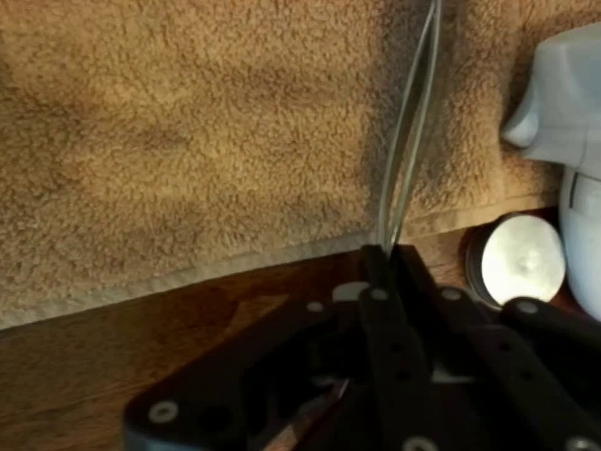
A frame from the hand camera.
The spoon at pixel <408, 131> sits 18.4 cm from the camera.
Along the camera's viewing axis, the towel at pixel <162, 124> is 16.4 cm out.
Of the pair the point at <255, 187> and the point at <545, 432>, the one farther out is the point at <255, 187>.
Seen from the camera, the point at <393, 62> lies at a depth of 18.3 cm.
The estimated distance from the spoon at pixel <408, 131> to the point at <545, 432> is 13.2 cm.
